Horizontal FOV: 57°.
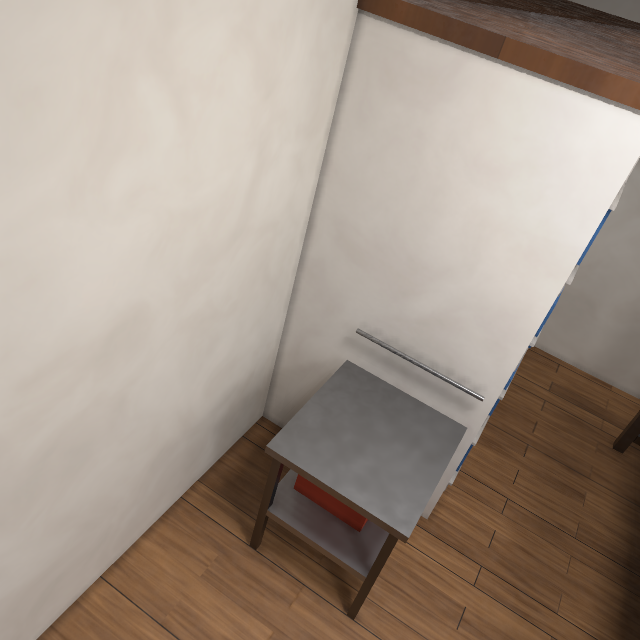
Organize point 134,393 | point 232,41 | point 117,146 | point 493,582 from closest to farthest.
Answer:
point 117,146, point 232,41, point 134,393, point 493,582

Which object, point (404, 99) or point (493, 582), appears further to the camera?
point (493, 582)

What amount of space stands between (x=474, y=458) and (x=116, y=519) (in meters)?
2.137

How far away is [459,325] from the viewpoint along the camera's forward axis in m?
2.518

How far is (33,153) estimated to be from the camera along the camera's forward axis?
122.9 centimetres

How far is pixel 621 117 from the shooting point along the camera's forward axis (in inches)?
73.72

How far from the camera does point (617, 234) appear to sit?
3991 mm

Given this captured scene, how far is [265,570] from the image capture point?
2.740 m

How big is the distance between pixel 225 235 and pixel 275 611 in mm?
1688

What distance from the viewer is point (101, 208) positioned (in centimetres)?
148.2

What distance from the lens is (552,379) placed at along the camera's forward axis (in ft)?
14.394

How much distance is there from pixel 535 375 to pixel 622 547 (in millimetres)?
1386

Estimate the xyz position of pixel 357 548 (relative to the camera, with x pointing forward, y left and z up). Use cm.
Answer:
(255.2, -16.4, -99.8)

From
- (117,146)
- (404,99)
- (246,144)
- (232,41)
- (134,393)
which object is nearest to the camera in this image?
(117,146)

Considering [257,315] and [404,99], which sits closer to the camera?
[404,99]

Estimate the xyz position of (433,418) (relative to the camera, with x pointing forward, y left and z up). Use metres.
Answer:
(2.680, -0.521, -0.452)

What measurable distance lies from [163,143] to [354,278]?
129.2 cm

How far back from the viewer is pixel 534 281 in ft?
7.421

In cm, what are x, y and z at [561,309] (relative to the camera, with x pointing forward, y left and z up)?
(442.7, -183.0, 8.0)

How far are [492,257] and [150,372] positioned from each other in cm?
137.5

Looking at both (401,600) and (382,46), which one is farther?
(401,600)

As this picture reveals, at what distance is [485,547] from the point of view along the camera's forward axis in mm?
3105

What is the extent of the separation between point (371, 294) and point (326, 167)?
0.602m
